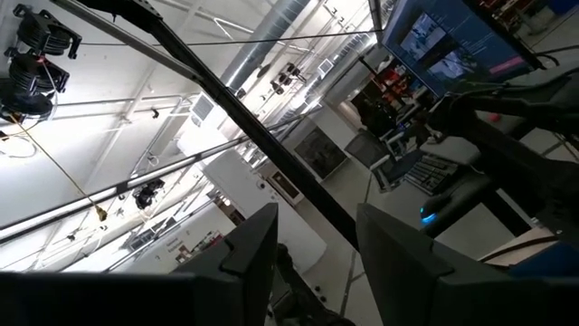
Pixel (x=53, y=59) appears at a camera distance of 6.8 feet.
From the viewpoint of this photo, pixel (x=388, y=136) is 12.1 feet away.
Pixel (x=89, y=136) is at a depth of 9.5 feet.
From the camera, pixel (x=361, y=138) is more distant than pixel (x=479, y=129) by 9.6 feet.
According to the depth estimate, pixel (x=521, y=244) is 2.2 feet from the camera.
